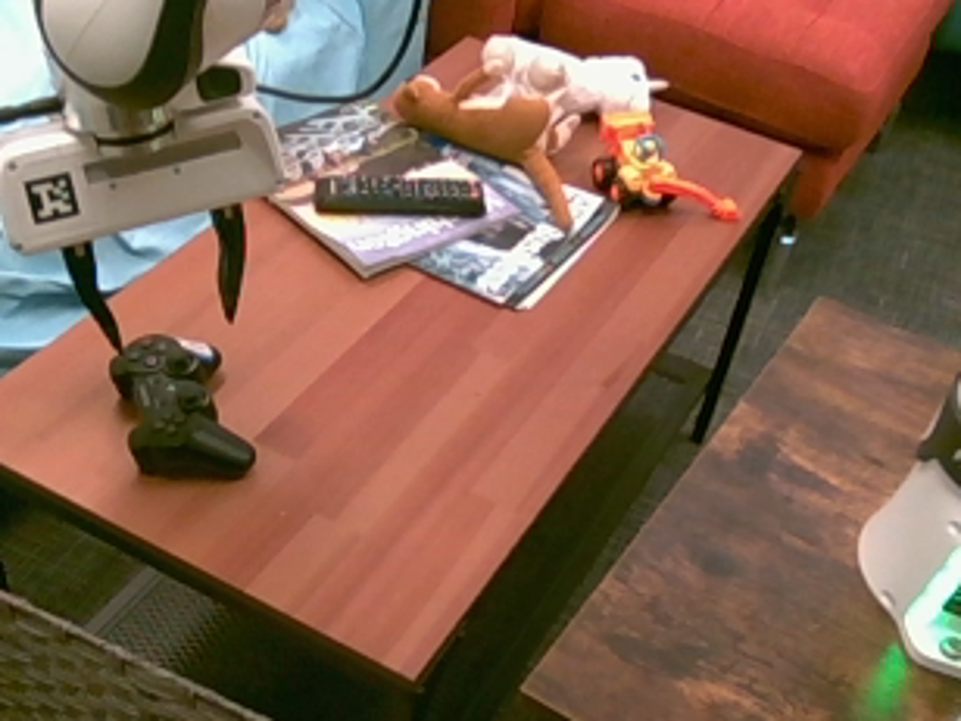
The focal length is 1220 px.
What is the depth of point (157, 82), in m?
0.663
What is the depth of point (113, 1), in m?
0.633
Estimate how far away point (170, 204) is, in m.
0.861
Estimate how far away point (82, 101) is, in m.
0.784
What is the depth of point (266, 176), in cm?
87.7
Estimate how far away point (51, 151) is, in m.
0.809
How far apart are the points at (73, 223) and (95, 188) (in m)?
0.028
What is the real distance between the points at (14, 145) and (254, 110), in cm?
16.1
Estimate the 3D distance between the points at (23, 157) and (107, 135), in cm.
5.9
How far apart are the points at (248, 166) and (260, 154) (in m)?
0.013
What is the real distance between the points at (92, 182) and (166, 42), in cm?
20.9
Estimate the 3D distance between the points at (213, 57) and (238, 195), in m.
0.189
